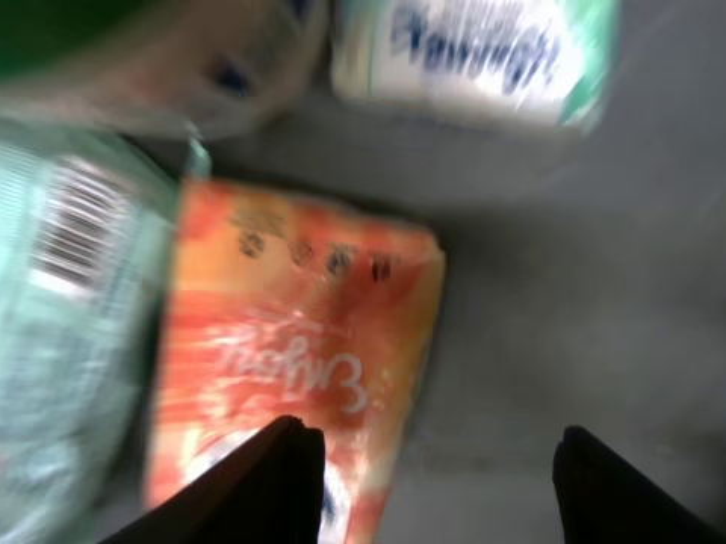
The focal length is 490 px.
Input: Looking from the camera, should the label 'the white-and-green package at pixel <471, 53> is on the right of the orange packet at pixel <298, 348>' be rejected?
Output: no
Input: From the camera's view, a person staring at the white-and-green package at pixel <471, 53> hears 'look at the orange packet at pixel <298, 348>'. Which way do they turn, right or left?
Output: left
